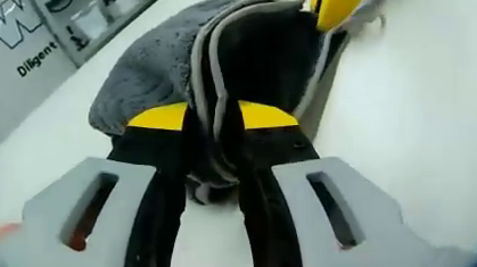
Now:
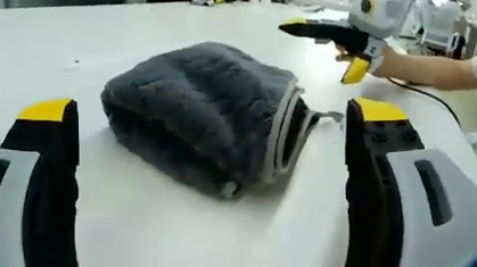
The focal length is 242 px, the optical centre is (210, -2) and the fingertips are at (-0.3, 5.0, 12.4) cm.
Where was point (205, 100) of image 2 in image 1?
[146, 91]
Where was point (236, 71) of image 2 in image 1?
[157, 41]
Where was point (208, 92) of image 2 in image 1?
[149, 80]
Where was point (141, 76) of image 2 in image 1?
[101, 95]
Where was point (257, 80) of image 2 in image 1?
[173, 40]
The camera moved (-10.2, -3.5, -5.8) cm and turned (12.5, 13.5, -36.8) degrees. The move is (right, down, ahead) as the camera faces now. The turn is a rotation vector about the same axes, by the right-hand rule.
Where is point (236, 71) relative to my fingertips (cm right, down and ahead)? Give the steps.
In image 1: (157, 41)
Lens distortion: small
Corrected for the turn = (157, 41) rotated by (-12.5, -13.5, 36.8) degrees = (56, 35)
Disparity in x = 56 - 236 = -180 px
Pixels from centre = 56 - 210 = -154 px
Depth = (focal length * move right - pixels from centre * move ahead) / disparity = (242 * (-10.2) - (-154) * (-5.8)) / (-180) = (-2468.4 - 893.2) / (-180) = -3361.6 / (-180) = 18.7 cm
Right of the camera ≈ 2.0 cm
Down from the camera ≈ 5.8 cm
Offset = (right, down, depth) - fingertips = (2.0, 5.8, 18.7) - (-0.3, 5.0, 12.4) = (2.3, 0.8, 6.3) cm
Is that point where the fingertips would close? no
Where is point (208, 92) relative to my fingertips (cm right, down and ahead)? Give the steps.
In image 1: (149, 80)
Lens distortion: small
Corrected for the turn = (149, 80) rotated by (-12.5, -13.5, 36.8) degrees = (13, 68)
Disparity in x = 13 - 208 = -195 px
Pixels from centre = 13 - 210 = -197 px
Depth = (focal length * move right - pixels from centre * move ahead) / disparity = (242 * (-10.2) - (-197) * (-5.8)) / (-195) = (-2468.4 - 1142.6) / (-195) = -3611 / (-195) = 18.5 cm
Right of the camera ≈ -0.2 cm
Down from the camera ≈ 7.6 cm
Offset = (right, down, depth) - fingertips = (-0.2, 7.6, 18.5) - (-0.3, 5.0, 12.4) = (0.1, 2.6, 6.1) cm
Is that point where the fingertips would close? no
